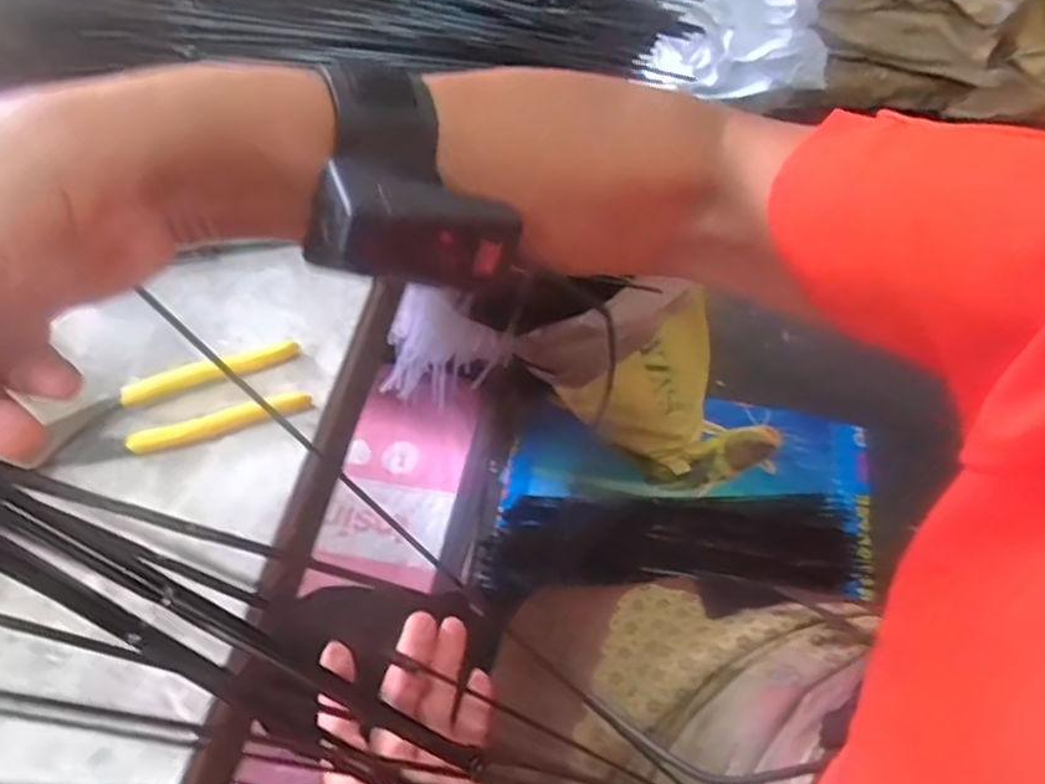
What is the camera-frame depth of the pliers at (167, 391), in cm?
43.8
